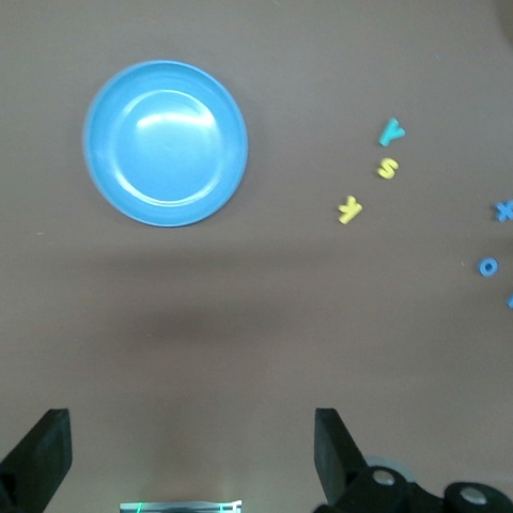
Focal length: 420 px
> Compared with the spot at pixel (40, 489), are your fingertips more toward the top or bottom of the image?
top
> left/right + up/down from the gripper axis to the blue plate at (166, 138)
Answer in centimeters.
left: 5.9cm, then up: 18.6cm
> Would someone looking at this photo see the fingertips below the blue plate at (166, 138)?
yes
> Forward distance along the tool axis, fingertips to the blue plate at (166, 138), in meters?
about 0.379m
